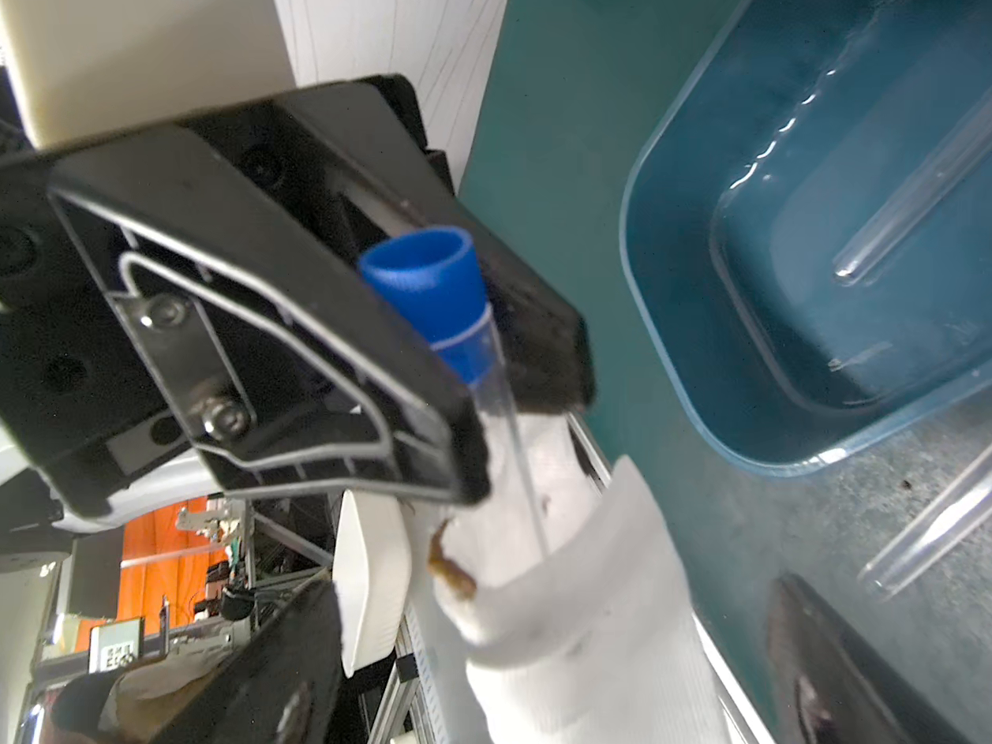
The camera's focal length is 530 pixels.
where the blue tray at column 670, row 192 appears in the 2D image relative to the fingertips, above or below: above
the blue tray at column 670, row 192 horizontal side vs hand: right
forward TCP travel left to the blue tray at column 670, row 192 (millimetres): 218
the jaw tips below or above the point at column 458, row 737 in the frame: above
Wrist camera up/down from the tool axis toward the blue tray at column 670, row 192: up
